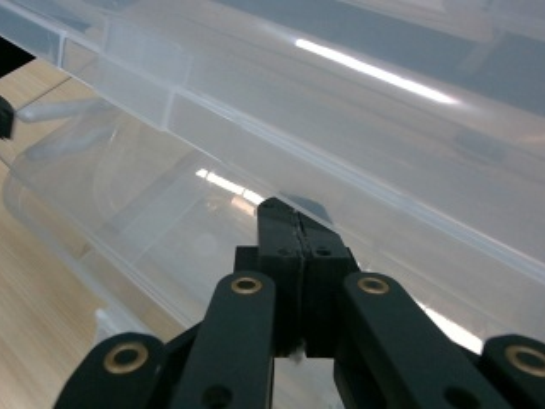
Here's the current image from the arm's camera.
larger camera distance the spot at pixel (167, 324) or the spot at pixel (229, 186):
The spot at pixel (229, 186).
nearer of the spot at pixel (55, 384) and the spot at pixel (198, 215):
The spot at pixel (55, 384).
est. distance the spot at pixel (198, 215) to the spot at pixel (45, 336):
15.6 cm.
